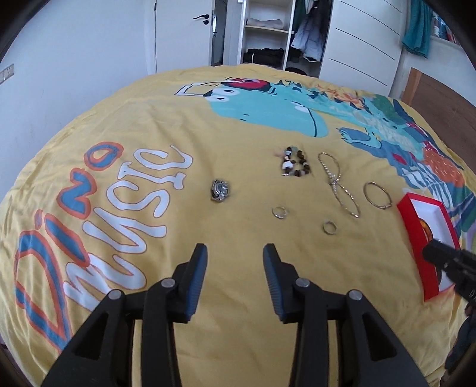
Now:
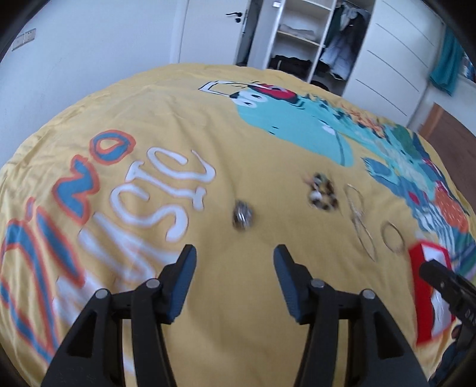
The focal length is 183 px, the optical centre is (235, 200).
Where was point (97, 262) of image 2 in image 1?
[98, 244]
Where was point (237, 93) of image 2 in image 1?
[211, 91]
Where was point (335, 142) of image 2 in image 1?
[308, 118]
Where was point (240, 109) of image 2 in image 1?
[214, 105]
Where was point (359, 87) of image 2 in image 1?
[334, 65]
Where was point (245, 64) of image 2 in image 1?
[221, 63]
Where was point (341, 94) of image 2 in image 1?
[317, 76]
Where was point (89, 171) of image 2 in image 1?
[86, 177]
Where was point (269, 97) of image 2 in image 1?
[242, 89]
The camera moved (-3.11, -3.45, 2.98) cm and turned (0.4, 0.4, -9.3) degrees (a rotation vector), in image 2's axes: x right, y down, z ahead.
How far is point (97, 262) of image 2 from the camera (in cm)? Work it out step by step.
In image 1: (98, 244)
Lens distortion: too large to triangulate
Depth by eye: about 13.2 cm
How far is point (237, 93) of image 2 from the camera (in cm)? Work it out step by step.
In image 1: (211, 91)
Lens distortion: too large to triangulate
Depth by eye: about 48.7 cm
